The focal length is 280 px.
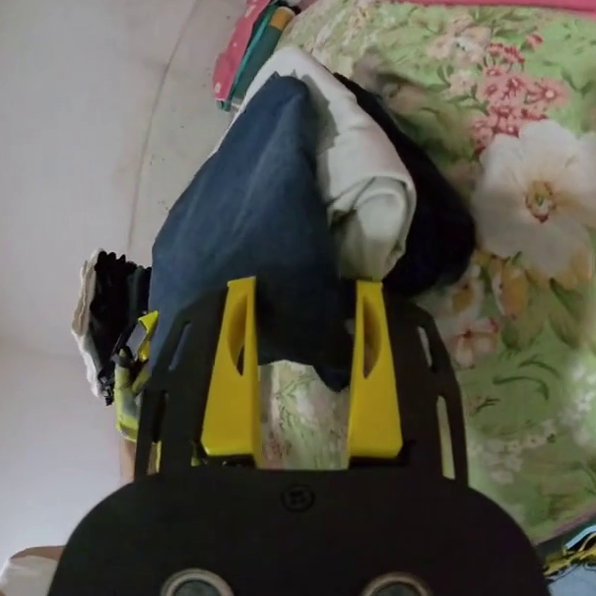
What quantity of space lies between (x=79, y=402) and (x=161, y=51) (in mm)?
1994

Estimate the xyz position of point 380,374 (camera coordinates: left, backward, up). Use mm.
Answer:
(-24, -76, -22)

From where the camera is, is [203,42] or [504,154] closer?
[504,154]

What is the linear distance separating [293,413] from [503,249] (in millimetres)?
258

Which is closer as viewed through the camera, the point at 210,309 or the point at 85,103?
the point at 210,309

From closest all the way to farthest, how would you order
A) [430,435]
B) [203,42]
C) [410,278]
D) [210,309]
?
[430,435], [210,309], [410,278], [203,42]

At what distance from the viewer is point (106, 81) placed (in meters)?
0.71

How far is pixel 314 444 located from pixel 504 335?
0.21 meters

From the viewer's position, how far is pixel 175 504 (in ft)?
0.14

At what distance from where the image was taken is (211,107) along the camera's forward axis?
35.13 inches

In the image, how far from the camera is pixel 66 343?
1.47 m

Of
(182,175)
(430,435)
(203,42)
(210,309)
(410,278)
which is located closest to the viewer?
(430,435)

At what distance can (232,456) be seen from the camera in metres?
0.06

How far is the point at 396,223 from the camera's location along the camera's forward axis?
93 mm

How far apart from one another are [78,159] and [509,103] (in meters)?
1.37

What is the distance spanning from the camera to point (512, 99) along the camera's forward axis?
0.352 feet

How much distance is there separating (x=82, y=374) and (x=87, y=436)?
17.38 inches

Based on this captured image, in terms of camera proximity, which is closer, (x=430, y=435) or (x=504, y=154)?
(x=430, y=435)

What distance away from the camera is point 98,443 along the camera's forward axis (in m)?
1.33

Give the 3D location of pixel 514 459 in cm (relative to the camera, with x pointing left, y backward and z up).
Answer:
(-11.1, -10.4, -8.6)

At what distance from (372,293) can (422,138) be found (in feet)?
0.49

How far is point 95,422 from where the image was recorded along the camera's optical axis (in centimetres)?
140.8

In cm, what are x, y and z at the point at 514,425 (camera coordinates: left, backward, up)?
(-10.8, -10.6, -6.6)
